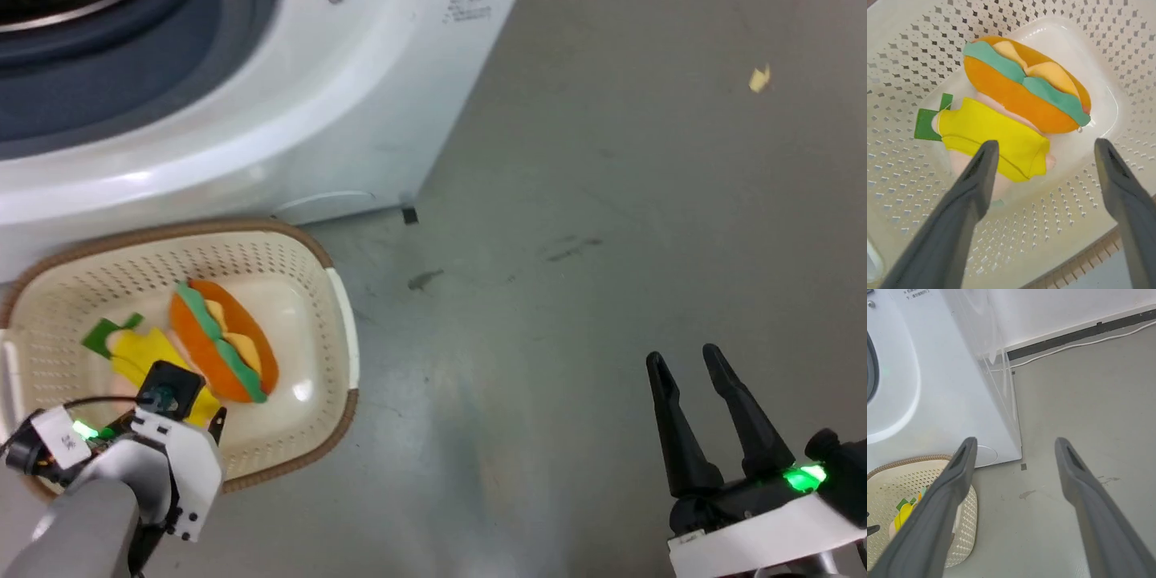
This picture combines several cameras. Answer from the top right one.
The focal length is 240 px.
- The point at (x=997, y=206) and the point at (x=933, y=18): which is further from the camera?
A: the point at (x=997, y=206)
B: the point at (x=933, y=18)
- A
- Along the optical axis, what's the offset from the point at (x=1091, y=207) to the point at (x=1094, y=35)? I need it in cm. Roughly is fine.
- 6 cm
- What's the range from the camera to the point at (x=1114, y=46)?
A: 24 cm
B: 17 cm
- A
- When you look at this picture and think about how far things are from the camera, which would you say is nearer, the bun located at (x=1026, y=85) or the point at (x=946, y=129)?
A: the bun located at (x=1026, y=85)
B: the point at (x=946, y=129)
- A
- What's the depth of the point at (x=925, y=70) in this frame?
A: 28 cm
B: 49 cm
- A
